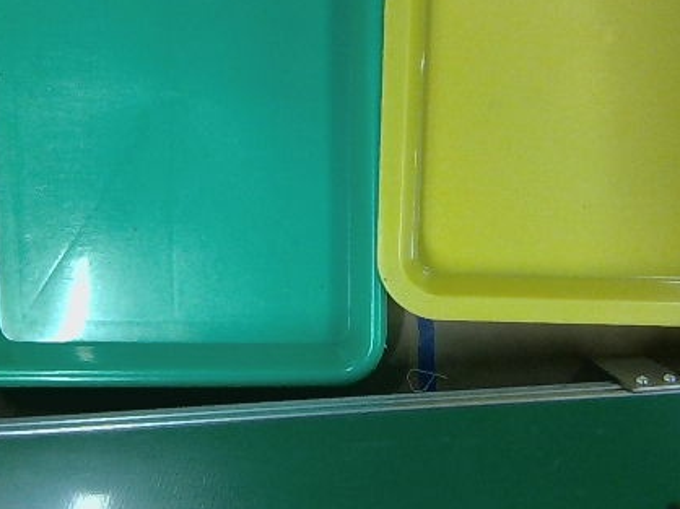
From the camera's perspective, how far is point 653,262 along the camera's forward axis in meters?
0.451

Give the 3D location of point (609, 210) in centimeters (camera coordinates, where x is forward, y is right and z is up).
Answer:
(44.7, 16.2, 2.6)

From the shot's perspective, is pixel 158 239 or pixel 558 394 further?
pixel 158 239

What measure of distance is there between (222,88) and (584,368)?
0.274 m

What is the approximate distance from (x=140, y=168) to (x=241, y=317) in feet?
0.349

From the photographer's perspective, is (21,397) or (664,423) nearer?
(664,423)

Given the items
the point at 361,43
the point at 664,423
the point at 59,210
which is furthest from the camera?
the point at 59,210

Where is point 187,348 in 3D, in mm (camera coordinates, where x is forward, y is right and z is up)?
(457, -91, -56)

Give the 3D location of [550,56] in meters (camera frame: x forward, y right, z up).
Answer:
(0.437, 0.123, 0.116)

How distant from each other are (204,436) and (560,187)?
24.8 centimetres

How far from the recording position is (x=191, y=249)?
1.493ft

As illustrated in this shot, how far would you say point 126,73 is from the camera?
0.443 m

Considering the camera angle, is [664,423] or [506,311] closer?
[664,423]

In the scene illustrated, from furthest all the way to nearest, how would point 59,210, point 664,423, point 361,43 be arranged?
point 59,210 → point 361,43 → point 664,423

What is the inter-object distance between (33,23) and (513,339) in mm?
337

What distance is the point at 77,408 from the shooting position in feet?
1.531

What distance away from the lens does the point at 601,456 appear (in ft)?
1.288

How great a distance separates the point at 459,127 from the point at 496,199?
0.158 feet

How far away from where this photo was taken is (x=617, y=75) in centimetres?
43.7

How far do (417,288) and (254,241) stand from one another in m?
0.102

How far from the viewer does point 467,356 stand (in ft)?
1.513

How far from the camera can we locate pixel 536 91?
43.9 cm

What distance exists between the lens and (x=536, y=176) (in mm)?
445
